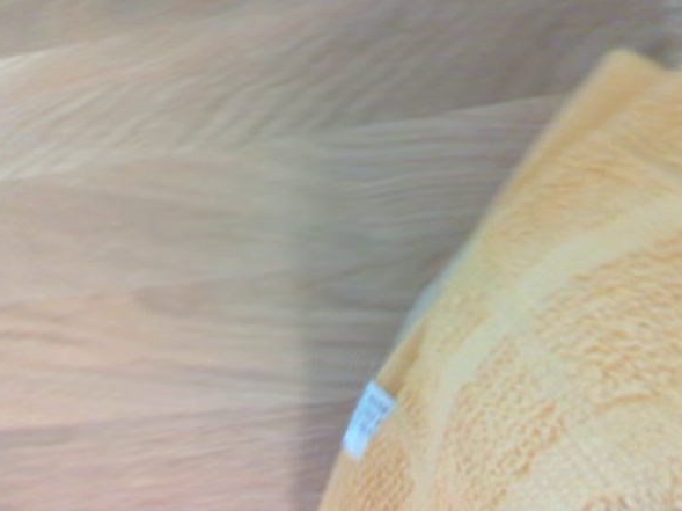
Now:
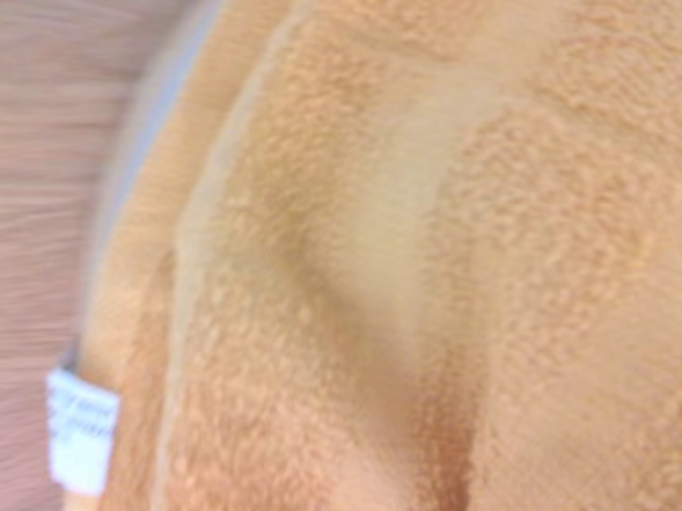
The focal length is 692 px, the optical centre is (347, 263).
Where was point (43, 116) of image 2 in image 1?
[320, 334]
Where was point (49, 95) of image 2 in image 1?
[325, 319]
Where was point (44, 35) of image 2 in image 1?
[321, 271]
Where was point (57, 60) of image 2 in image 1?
[331, 292]
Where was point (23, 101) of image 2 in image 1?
[305, 322]
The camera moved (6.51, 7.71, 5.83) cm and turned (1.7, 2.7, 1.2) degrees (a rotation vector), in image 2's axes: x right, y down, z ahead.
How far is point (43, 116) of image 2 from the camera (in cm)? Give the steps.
Match in image 1: (320, 334)
Lens distortion: small
Corrected for the turn = (320, 334) rotated by (-1.7, -2.7, -1.2) degrees = (289, 356)
Disparity in x = 289 − 43 = 246 px
Pixels from centre = 289 − 347 = -58 px
Depth = (focal length × move right − pixels from centre × move ahead) / disparity = (692 × 6.51 − (-58) × 5.83) / 246 = (4504.92 − (-338.14)) / 246 = 4843.06 / 246 = 19.7 cm
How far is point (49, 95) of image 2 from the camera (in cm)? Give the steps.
Match in image 1: (325, 319)
Lens distortion: small
Corrected for the turn = (325, 319) rotated by (-1.7, -2.7, -1.2) degrees = (294, 341)
Disparity in y = 341 − 95 = 246 px
Pixels from centre = 341 − 263 = 78 px
Depth = (focal length × move down − pixels from centre × move ahead) / disparity = (692 × 7.71 − 78 × 5.83) / 246 = (5335.32 − 454.74) / 246 = 4880.58 / 246 = 19.8 cm
